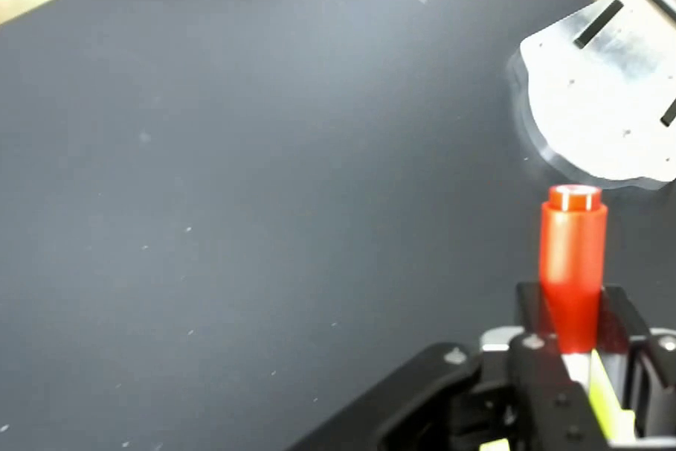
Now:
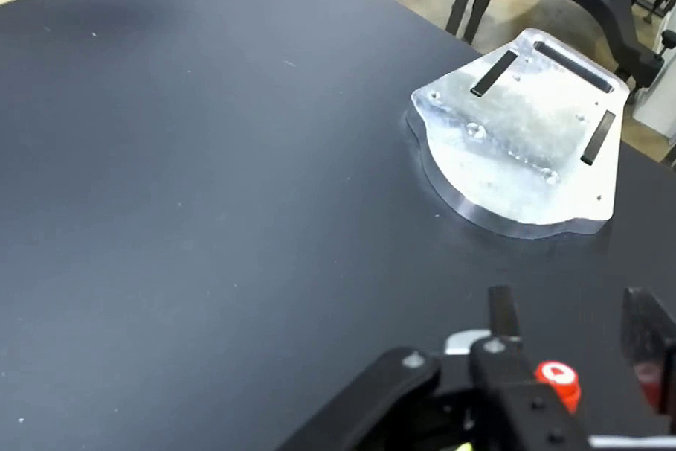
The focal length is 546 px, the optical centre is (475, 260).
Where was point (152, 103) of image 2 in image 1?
[311, 30]
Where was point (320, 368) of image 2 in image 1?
[423, 270]
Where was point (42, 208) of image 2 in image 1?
[237, 119]
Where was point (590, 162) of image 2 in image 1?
[667, 123]
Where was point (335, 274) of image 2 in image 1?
[440, 198]
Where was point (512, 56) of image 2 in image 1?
[619, 6]
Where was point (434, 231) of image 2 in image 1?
[521, 170]
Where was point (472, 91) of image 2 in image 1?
[575, 42]
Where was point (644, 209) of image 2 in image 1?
out of view
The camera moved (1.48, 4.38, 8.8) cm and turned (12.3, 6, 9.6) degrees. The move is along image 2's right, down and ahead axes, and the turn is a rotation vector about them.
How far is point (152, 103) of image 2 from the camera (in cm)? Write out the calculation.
Match in image 1: (311, 30)
Lens distortion: small
Corrected for the turn = (311, 30) rotated by (-12.3, -6, -9.6) degrees = (232, 186)
Shift in y = 186 − 103 = 83 px
Pixels from centre = 186 − 260 = -74 px
Depth = (focal length × move down − pixels from centre × move ahead) / shift = (546 × 4.38 − (-74) × 8.8) / 83 = (2391.48 − (-651.2)) / 83 = 3042.68 / 83 = 36.7 cm
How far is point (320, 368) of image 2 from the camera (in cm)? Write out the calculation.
Match in image 1: (423, 270)
Lens distortion: small
Corrected for the turn = (423, 270) rotated by (-12.3, -6, -9.6) degrees = (375, 404)
Shift in x = 375 − 320 = 55 px
Pixels from centre = 375 − 475 = -100 px
Depth = (focal length × move right − pixels from centre × move ahead) / shift = (546 × 1.48 − (-100) × 8.8) / 55 = (808.08 − (-880)) / 55 = 1688.08 / 55 = 30.7 cm
